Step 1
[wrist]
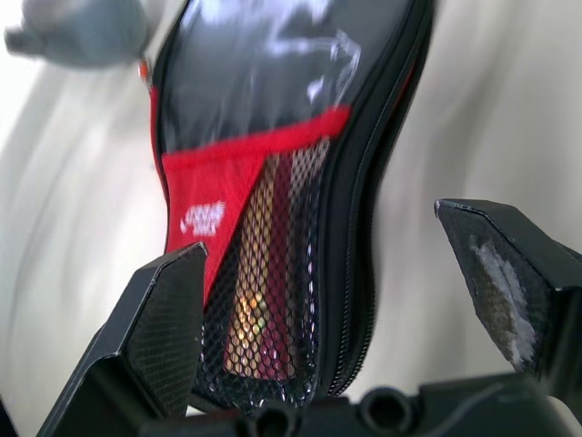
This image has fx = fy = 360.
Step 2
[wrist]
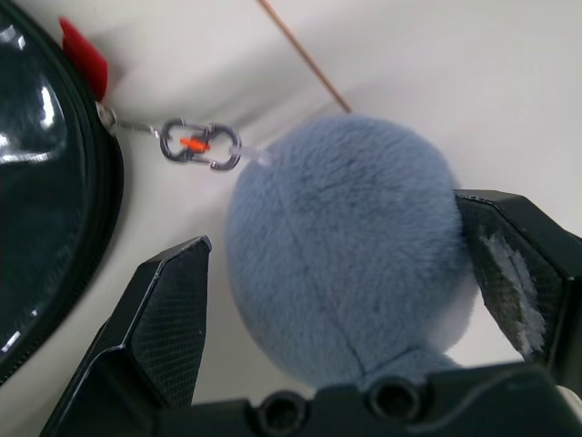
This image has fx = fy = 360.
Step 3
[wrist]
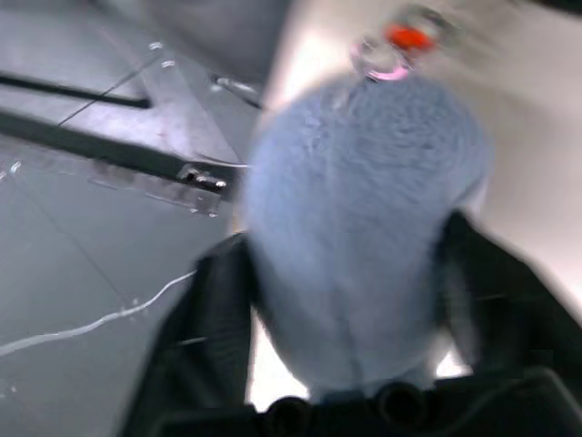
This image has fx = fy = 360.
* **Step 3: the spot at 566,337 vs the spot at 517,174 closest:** the spot at 566,337
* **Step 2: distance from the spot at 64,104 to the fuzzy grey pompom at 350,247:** 0.107 m
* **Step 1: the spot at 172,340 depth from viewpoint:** 0.074 m
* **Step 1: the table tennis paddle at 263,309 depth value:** 0.146 m
